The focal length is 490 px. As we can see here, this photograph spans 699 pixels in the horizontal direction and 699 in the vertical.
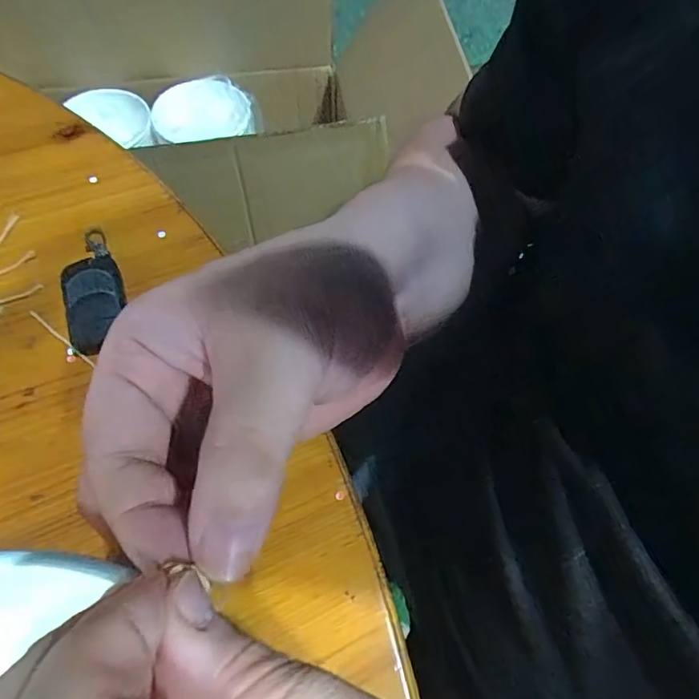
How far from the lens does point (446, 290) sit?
0.242 meters

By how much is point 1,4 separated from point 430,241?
914mm

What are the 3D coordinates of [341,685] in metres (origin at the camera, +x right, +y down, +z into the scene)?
(-0.002, 0.068, 0.099)

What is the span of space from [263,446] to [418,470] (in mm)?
196

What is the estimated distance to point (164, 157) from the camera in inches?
19.54

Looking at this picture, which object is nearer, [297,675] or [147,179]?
[297,675]

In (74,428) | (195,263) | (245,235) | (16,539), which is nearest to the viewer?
(16,539)

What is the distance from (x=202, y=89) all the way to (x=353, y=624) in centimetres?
85.9

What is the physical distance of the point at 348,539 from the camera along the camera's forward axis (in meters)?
0.258

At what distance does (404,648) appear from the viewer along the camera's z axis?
0.239 m

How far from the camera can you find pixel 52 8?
73.1cm

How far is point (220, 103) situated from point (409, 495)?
79.0 centimetres

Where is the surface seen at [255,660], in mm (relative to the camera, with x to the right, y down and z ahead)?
(-19, 64, 101)

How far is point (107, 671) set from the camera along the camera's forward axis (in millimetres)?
79

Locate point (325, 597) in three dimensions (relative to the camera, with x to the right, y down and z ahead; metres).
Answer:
(-0.012, 0.125, 0.247)

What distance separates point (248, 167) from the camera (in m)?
0.517

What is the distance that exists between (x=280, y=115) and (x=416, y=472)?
0.893 metres

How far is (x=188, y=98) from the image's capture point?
82.2cm

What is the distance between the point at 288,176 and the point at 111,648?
1.678 ft

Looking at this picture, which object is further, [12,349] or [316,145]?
[316,145]

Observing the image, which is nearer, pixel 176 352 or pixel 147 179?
pixel 176 352

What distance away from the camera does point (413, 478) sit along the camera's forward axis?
30.0 cm

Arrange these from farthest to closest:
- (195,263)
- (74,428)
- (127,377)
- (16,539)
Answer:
(195,263) > (74,428) > (16,539) > (127,377)
